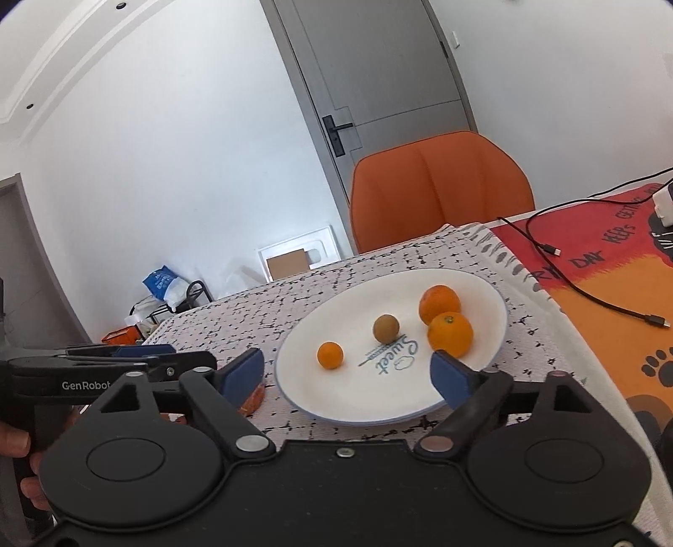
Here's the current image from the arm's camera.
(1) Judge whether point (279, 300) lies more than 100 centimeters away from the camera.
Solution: no
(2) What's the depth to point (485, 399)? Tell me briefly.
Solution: Point (485, 399) appears at a camera distance of 7.4 centimeters.
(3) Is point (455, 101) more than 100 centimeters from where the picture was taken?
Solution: yes
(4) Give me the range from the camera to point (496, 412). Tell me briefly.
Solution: In camera coordinates, point (496, 412) has a depth of 7.0 centimeters.
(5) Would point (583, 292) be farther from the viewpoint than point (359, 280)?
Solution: no
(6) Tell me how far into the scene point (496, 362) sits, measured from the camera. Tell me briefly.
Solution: Point (496, 362) is at a depth of 22.7 centimeters.
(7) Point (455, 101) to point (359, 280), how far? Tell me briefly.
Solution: The distance of point (455, 101) from point (359, 280) is about 150.5 centimeters.
